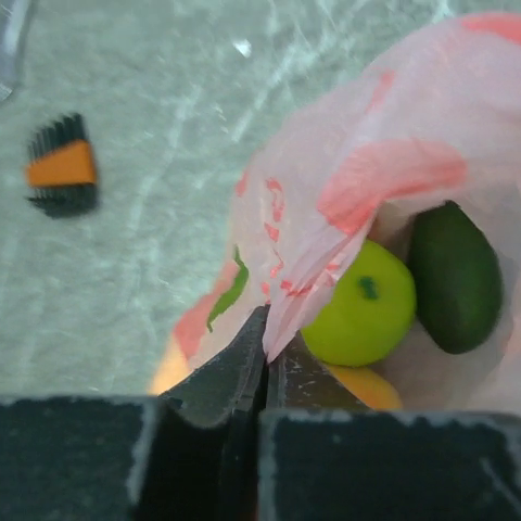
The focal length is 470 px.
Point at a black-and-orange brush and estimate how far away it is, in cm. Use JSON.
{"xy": [61, 173], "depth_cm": 34.4}
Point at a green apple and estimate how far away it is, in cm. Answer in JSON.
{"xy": [358, 328], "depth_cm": 24.3}
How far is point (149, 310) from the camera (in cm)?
34.6
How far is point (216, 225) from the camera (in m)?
0.343
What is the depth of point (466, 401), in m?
0.294
